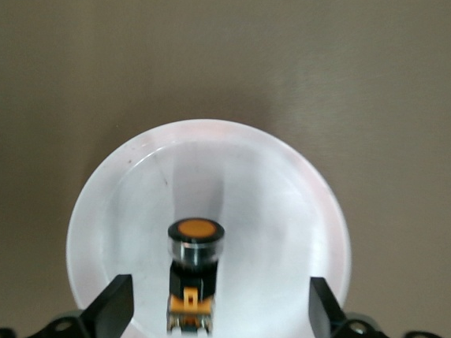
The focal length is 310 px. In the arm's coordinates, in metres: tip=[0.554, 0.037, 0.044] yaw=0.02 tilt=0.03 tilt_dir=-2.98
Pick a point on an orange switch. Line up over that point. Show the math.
Orange switch: pixel (195, 276)
Spot straight below the gripper: (229, 251)
Gap right in the picture ≈ -0.017 m
Gap up in the picture ≈ -0.001 m
Picture right, in the arm's axes = (cos(yaw), sin(yaw)) = (cos(0.02), sin(0.02)) = (1.000, 0.020)
Picture up, in the arm's axes = (-sin(yaw), cos(yaw)) = (-0.020, 1.000)
Move = gap right · picture right + gap up · picture up = -0.017 · (1.000, 0.020) + (-0.001) · (-0.020, 1.000) = (-0.017, -0.001) m
New position = tip + move = (0.554, 0.037) + (-0.017, -0.001) = (0.537, 0.036) m
Distance to move = √((-0.017)² + (-0.001)²) = 0.017 m
Lined up before the move (within 0.02 m)? 0.017 < 0.02, so yes
